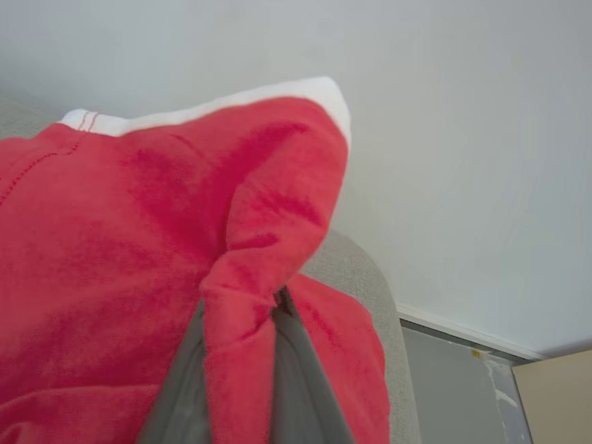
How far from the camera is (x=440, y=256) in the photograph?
51.6 cm

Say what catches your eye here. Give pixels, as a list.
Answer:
- red garment (60, 271)
- grey floor strip (453, 400)

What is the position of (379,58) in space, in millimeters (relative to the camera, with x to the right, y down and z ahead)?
(72, -144, 319)

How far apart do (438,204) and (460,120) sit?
11.4 centimetres

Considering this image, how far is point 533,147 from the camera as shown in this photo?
0.385m

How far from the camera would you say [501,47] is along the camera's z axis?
314 mm

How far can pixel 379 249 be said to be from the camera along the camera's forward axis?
50.9 cm

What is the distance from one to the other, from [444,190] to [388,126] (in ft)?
0.396

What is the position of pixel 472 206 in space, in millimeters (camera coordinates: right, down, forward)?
(219, -18, 447)

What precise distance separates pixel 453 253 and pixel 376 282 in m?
0.243

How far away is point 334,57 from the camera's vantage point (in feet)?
1.043

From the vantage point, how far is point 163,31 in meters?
0.298

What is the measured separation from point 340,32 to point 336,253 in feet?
0.623

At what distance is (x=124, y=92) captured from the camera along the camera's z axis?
336mm

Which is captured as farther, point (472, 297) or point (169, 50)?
point (472, 297)

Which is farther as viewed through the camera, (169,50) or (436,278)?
(436,278)

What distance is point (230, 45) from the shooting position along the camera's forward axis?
308 millimetres

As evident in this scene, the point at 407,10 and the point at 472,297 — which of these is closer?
the point at 407,10
